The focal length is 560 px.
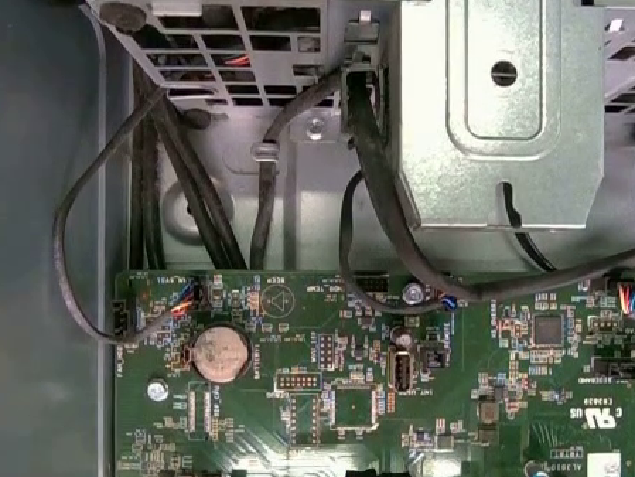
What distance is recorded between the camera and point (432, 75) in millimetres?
130

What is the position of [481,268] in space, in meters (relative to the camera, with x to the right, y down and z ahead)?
(0.066, 0.012, 0.221)

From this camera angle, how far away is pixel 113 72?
209 mm

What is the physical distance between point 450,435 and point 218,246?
0.114 metres

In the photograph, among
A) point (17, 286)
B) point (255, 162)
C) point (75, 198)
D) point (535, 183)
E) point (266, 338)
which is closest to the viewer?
point (535, 183)

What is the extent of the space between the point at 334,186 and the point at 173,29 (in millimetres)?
92

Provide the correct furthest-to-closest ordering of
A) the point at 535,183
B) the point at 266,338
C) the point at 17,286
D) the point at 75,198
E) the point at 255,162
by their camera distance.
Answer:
the point at 255,162
the point at 266,338
the point at 75,198
the point at 17,286
the point at 535,183

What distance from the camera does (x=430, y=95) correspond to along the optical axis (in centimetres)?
13.0

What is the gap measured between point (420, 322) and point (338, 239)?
0.046m

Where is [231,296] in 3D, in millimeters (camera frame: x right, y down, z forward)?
(-32, 22, 208)

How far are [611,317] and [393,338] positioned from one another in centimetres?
8.6

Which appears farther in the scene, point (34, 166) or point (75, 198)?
point (75, 198)

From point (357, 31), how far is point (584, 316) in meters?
0.136

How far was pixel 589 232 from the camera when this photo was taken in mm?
221

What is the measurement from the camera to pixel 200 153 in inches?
9.09

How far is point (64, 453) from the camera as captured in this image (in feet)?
0.572

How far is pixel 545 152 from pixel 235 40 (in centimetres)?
8.9

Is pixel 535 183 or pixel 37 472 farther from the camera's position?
pixel 37 472

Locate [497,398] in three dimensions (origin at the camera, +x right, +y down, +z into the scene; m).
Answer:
(0.068, 0.060, 0.204)

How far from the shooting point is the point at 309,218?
0.225 meters

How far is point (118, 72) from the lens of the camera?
21.1 cm

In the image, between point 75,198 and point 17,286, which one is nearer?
point 17,286

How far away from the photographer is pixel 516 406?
8.02 inches
